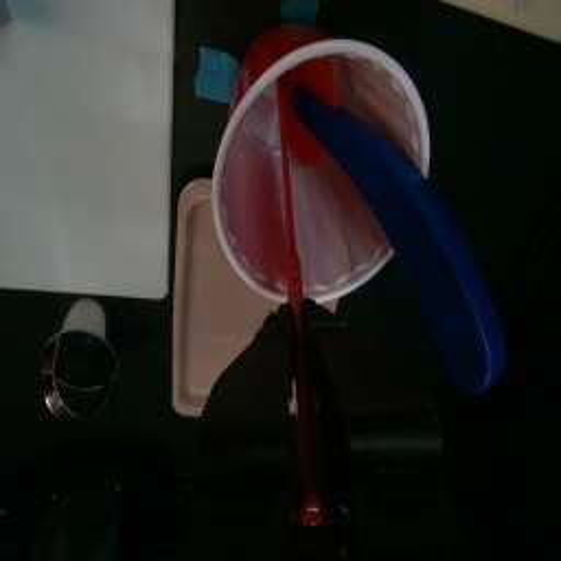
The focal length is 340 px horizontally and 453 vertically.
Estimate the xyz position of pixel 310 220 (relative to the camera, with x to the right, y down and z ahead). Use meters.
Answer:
(0.017, -0.028, 0.208)

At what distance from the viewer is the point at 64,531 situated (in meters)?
0.373

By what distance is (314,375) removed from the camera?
0.376ft

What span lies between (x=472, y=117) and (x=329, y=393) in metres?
0.261

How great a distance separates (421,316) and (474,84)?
0.187 meters

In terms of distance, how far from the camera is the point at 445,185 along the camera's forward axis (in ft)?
0.992

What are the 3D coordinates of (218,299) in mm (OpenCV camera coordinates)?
(-61, 13, 323)

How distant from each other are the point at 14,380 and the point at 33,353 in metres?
0.037

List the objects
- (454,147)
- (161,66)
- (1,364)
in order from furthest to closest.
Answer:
1. (1,364)
2. (454,147)
3. (161,66)

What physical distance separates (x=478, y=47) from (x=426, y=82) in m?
0.040

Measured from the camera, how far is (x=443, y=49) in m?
0.244

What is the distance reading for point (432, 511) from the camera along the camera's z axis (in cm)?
6.8

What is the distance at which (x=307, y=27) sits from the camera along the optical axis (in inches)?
8.45

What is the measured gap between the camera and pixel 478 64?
0.832 ft

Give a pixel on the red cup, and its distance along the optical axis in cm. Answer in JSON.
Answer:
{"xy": [255, 165], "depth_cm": 20.9}

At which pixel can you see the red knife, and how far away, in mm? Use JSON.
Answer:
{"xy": [294, 283], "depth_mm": 137}

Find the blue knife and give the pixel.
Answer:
(417, 244)

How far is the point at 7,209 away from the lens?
247mm

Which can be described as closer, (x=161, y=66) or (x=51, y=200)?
(x=161, y=66)

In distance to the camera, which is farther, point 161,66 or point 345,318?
point 345,318
